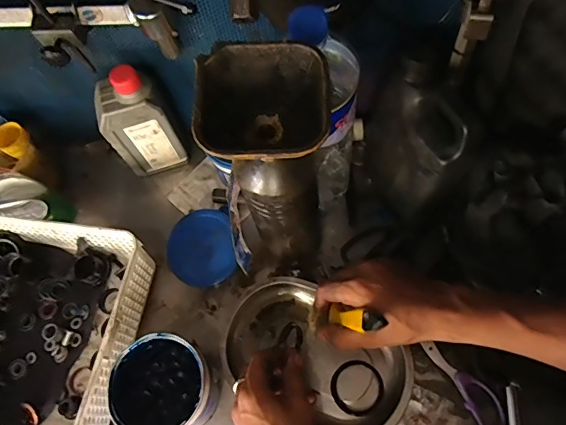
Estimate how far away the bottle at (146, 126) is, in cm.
56.8
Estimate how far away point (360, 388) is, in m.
0.511
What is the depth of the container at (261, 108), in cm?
32.6
